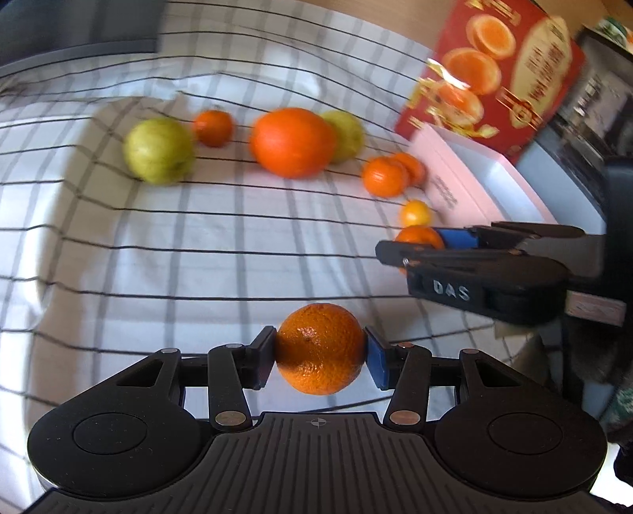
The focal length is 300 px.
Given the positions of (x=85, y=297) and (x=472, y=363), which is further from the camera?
(x=85, y=297)

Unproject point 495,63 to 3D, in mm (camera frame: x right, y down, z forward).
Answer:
(272, -301, 312)

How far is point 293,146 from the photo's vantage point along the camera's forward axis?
243 millimetres

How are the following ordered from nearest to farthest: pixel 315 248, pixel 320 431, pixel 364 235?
pixel 320 431, pixel 315 248, pixel 364 235

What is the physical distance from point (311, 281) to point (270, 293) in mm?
34

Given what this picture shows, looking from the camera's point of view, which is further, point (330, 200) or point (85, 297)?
point (330, 200)

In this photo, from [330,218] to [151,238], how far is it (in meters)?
0.15

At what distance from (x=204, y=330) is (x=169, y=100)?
0.28m

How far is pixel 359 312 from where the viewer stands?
21.6 cm

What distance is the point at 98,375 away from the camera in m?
0.13

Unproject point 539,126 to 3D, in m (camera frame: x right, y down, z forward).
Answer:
(0.400, -0.241, 0.376)

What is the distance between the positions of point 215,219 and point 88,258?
10.6cm

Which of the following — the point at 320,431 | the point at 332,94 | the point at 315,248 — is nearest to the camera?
the point at 320,431

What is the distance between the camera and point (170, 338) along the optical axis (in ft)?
0.52

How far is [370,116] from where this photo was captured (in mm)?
422

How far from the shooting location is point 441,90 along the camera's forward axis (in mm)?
377

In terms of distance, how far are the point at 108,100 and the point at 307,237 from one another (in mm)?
263

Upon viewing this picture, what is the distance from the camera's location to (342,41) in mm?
364

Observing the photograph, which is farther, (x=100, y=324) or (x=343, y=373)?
(x=100, y=324)

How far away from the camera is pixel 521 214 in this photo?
39.9cm

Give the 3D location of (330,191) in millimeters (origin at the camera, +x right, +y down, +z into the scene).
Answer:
(14, -71, 295)

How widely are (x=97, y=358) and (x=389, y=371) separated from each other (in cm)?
16.1

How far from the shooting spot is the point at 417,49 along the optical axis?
380 mm
